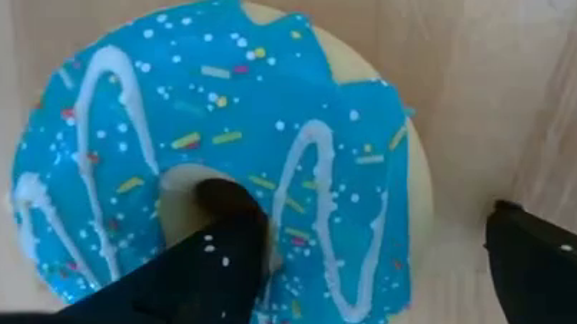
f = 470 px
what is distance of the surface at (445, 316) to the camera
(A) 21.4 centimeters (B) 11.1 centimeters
B
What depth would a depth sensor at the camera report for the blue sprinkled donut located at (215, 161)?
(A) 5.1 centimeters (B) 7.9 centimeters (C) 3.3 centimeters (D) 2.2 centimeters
B
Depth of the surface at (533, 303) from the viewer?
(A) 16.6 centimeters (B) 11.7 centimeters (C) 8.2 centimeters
C
